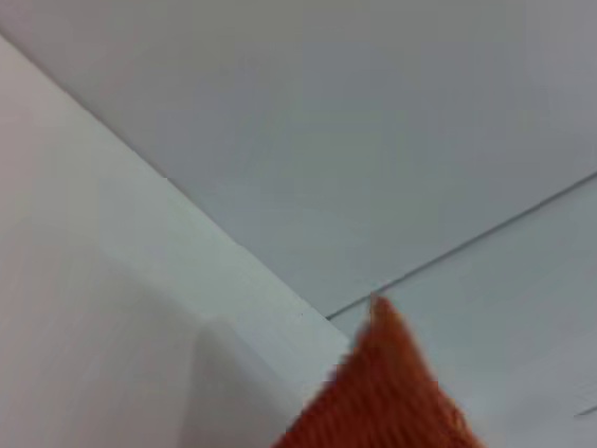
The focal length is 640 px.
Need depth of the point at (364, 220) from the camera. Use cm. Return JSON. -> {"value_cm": 44.9}
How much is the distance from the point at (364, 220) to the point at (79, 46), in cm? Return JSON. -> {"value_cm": 21.4}
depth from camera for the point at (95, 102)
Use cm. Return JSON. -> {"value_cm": 36.1}
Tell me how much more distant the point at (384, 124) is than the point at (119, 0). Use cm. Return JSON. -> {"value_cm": 6.9}
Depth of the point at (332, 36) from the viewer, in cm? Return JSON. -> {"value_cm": 35.1}
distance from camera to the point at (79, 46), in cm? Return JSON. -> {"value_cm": 33.9}
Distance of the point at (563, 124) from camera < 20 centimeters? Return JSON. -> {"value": false}
